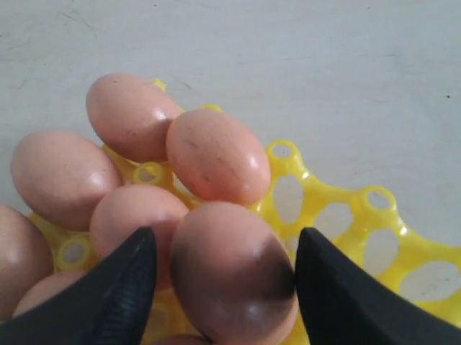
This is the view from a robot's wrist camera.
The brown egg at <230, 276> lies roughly 1.4 centimeters from the fingertips.
